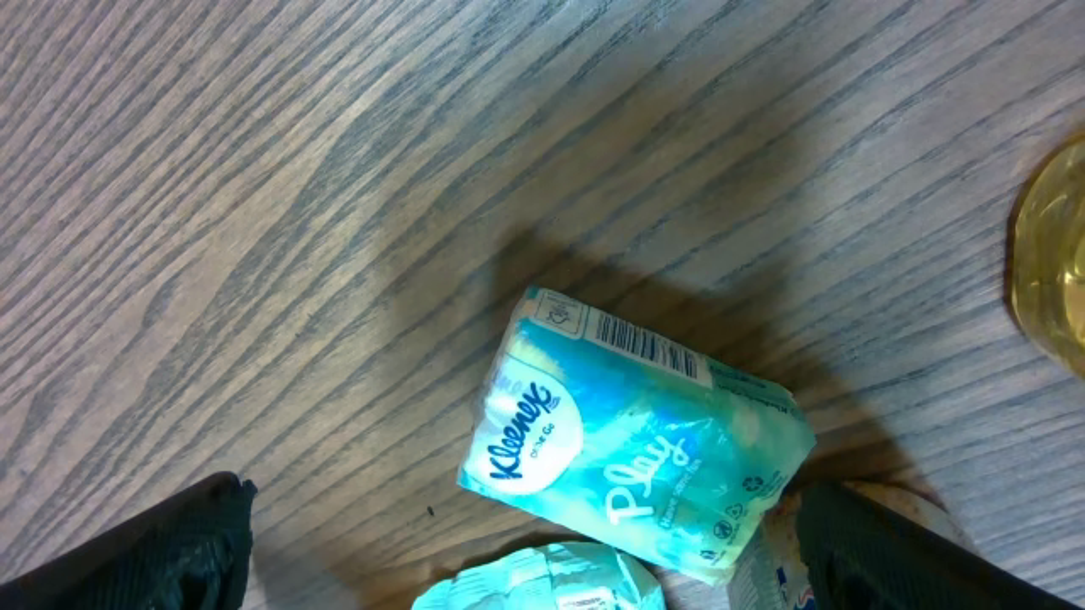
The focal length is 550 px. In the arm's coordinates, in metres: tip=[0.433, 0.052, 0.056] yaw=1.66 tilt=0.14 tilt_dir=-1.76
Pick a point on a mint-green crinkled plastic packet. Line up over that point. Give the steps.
Mint-green crinkled plastic packet: pixel (638, 443)
Spot straight below the gripper: (557, 397)
Offset right in the image ≈ 0.019 m
Offset up in the image ≈ -0.011 m
Image right, in the arm's axes = (cos(yaw), sin(yaw)) = (cos(1.66), sin(1.66)) = (-0.089, 0.996)
Image up, in the arm's axes = (-sin(yaw), cos(yaw)) = (-0.996, -0.089)
Move = offset right × image right + offset up × image up = 0.019 × (-0.089, 0.996) + (-0.011) × (-0.996, -0.089) = (0.009, 0.020) m
New position = tip + move = (0.433, 0.052) + (0.009, 0.020) = (0.442, 0.072) m
Length of the move = √(0.009² + 0.020²) = 0.022 m
Already lined up (within 0.02 m)? 0.022 ≥ 0.02, so no
